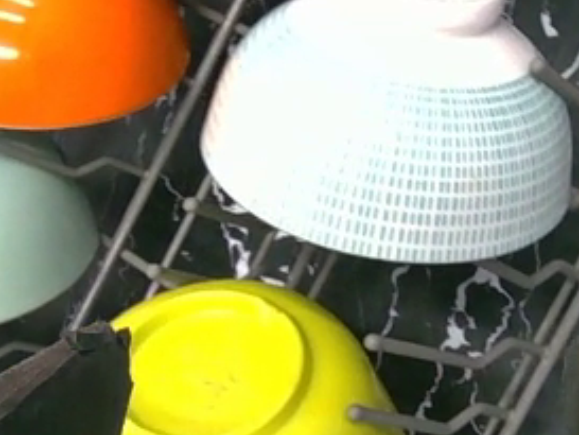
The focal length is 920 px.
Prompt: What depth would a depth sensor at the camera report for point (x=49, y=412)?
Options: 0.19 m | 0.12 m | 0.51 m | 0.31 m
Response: 0.12 m

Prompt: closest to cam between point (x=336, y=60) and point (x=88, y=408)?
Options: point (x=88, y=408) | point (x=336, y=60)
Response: point (x=88, y=408)

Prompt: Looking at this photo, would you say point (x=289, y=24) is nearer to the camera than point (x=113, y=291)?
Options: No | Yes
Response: Yes

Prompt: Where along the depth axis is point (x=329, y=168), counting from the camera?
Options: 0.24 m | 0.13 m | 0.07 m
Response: 0.24 m

